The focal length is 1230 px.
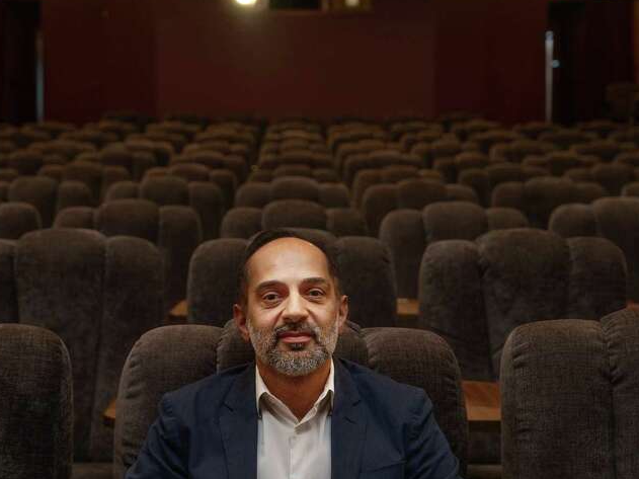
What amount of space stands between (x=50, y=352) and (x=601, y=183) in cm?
638

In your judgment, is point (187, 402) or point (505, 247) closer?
point (187, 402)

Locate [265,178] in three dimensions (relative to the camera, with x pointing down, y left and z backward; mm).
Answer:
(-401, 355, -8137)

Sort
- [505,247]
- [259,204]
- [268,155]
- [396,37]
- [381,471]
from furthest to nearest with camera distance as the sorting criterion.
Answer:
[396,37] > [268,155] > [259,204] > [505,247] > [381,471]

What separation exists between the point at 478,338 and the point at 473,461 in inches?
19.9

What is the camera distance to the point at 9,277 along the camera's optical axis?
3.75m

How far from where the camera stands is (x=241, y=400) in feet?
6.99

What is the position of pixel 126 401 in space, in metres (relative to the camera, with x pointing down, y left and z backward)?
(0.31, 0.37, -2.34)

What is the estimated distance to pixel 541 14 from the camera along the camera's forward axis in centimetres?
1841

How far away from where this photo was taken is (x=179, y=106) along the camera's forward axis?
17.6m

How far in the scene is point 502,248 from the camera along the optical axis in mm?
4025

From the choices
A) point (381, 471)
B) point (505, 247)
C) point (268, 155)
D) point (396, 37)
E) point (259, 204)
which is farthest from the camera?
point (396, 37)

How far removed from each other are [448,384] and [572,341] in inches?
9.7

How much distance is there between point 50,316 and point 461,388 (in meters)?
1.71

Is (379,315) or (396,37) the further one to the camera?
(396,37)

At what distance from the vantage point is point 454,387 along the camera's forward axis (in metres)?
2.32

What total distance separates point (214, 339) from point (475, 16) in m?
16.2

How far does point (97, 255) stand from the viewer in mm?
3779

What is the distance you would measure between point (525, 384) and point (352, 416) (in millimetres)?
336

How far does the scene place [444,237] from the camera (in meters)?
5.20

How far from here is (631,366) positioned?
87.0 inches

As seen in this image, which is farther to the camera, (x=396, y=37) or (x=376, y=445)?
(x=396, y=37)

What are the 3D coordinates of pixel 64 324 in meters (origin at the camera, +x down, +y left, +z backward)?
(0.26, 0.77, -3.69)
